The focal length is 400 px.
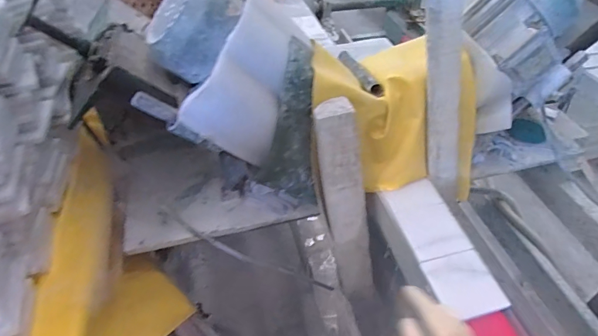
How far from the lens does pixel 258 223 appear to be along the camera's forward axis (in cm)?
78.8

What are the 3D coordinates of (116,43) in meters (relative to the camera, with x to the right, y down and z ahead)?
(-0.284, -0.195, 0.632)

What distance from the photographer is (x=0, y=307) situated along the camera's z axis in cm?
48.6

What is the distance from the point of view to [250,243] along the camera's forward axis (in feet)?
5.064

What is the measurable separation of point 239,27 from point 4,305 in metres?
0.457

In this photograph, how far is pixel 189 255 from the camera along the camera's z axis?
1.607 metres

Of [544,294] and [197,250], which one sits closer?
[544,294]

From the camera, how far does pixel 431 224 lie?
2.298 ft

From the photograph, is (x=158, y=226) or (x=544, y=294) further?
(x=544, y=294)

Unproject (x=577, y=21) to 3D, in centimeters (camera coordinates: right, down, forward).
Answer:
(51.9, -27.4, 70.3)

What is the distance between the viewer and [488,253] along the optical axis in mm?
1618

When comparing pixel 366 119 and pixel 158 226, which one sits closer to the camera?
pixel 366 119

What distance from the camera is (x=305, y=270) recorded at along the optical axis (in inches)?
53.61

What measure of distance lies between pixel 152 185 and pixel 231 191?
6.44 inches

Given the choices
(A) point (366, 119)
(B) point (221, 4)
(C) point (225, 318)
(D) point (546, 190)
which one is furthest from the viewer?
(C) point (225, 318)

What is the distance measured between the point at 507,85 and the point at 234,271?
45.93 inches

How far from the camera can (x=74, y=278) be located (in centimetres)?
63.2

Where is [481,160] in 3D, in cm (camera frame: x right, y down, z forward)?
(40.8, -1.6, 86.4)

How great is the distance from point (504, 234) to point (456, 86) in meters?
1.029

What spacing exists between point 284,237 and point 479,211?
2.687 feet

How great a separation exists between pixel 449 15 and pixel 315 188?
372mm

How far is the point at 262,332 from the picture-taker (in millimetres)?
1393

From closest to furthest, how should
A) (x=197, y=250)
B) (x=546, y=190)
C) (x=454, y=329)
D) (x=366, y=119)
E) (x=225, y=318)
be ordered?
(x=454, y=329)
(x=366, y=119)
(x=546, y=190)
(x=225, y=318)
(x=197, y=250)
